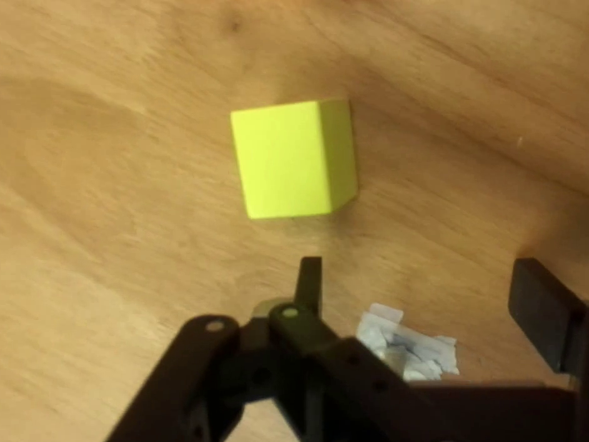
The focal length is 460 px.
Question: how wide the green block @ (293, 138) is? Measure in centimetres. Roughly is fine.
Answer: I'd estimate 4 centimetres.

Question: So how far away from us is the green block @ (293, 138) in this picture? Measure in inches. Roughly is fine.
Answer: Close to 5 inches.

